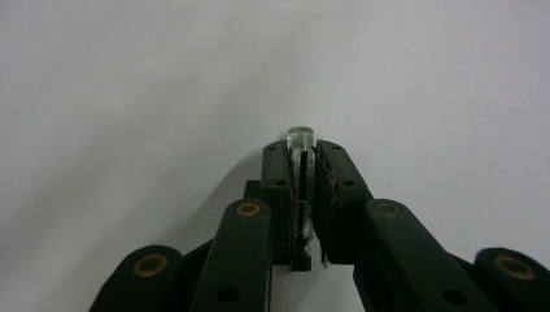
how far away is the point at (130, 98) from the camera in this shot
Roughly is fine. 11 cm
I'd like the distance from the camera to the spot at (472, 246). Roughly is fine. 11 cm
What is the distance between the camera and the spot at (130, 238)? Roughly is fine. 10 cm
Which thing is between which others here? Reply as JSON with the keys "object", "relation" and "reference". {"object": "small shiny cylindrical object", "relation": "between", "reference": "black gripper fingers"}
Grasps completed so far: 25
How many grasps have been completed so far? 25 grasps
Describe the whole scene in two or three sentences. A black jointed gripper reaches in from the bottom of the view, with brass-coloured rings at some of its joints. Its fingertips are nearly together, with a small, shiny, cylindrical piece between them. The background is a plain pale grey surface with soft shadows, and nothing else is on it.
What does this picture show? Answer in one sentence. A black gripper with its two fingers closed around a small, shiny, cylindrical object, against a plain pale grey surface.
